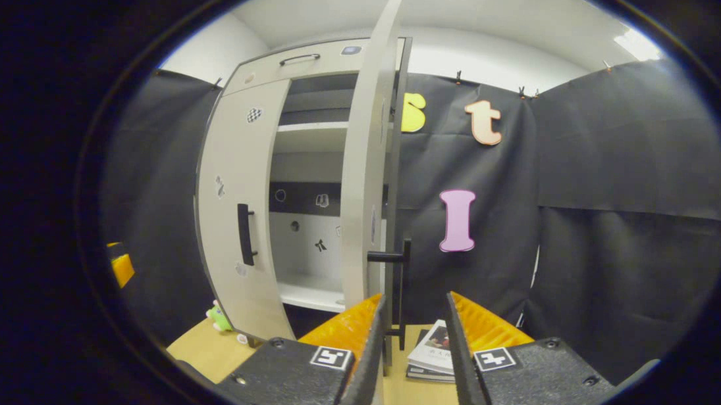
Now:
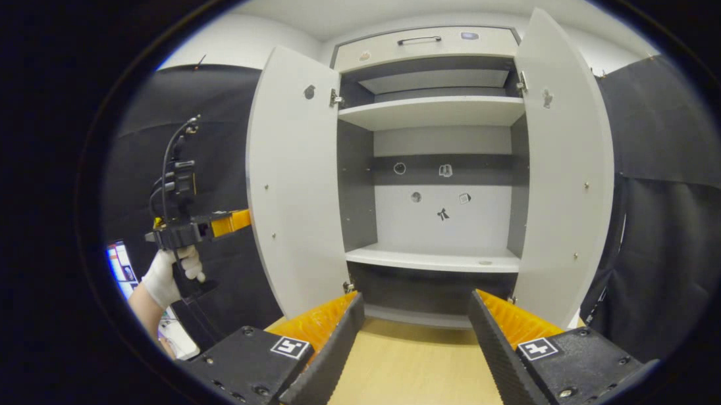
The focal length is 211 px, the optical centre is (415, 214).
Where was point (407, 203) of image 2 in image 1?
[286, 232]
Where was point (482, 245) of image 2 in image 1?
hidden
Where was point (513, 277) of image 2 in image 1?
hidden
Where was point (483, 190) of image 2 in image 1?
hidden
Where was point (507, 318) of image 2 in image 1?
on the gripper
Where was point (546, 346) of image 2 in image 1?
on the gripper
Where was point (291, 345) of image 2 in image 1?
on the gripper
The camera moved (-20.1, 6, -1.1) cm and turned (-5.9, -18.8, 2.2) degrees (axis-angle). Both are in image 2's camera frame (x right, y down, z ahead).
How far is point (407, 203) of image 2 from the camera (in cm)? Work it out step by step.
In image 1: (286, 232)
Lens distortion: too large to triangulate
Depth by eye ≈ 81.2 cm
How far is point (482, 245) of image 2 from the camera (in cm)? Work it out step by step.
In image 1: hidden, so can't triangulate
Depth by eye ≈ 78.9 cm
